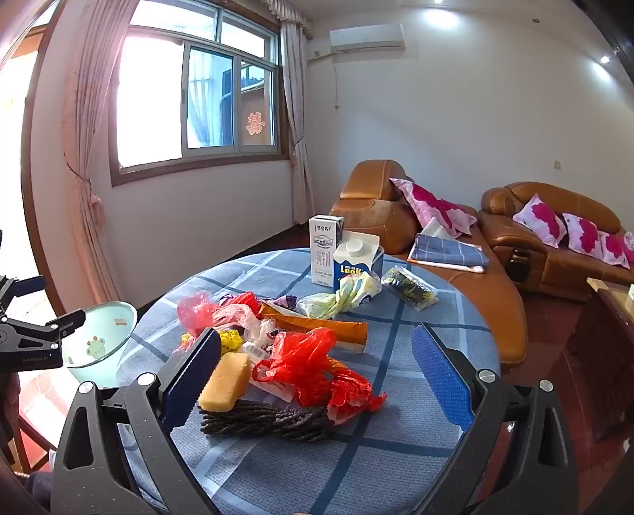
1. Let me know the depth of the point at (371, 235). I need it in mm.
410 mm
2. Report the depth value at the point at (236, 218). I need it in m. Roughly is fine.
1.96 m
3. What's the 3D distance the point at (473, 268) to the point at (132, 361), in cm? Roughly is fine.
120 cm
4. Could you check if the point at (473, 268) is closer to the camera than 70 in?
Yes
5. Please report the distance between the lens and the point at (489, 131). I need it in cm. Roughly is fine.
174 cm
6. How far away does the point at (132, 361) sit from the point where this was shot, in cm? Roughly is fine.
25 cm
